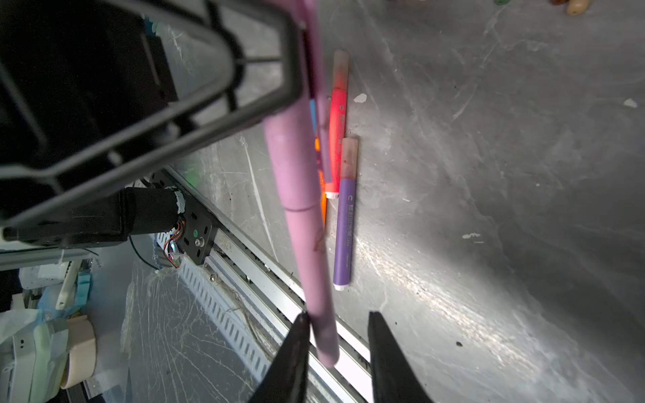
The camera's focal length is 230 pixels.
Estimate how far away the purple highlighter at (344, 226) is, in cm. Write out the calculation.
Real size: about 13.2 cm
Edges: (341, 290), (350, 138)
Size in pixels = sqrt((350 - 341)^2 + (290 - 138)^2) = 152 px
Depth = focal length * real size / size in pixels = 230 * 13.2 / 152 = 20.0 cm
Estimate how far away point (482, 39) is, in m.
0.171
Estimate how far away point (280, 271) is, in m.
0.260
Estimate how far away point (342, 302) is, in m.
0.221
